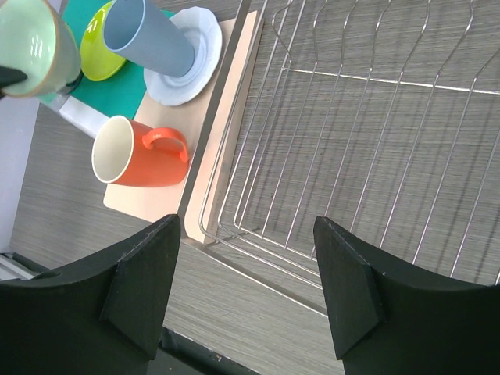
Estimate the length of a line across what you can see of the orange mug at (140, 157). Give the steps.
Actual size ≈ 7.4 cm
Endpoints: (137, 186), (144, 124)
Size in pixels = √((144 − 137)² + (186 − 124)²) = 62 px
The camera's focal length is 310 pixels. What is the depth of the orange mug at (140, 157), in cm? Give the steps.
Depth = focal length × actual size / size in pixels = 310 × 7.4 / 62 = 37.0 cm
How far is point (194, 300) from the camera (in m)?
0.405
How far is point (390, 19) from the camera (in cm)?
33.0
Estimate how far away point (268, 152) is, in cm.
38.0
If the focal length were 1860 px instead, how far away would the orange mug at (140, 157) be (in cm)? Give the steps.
Depth = focal length × actual size / size in pixels = 1860 × 7.4 / 62 = 222.0 cm
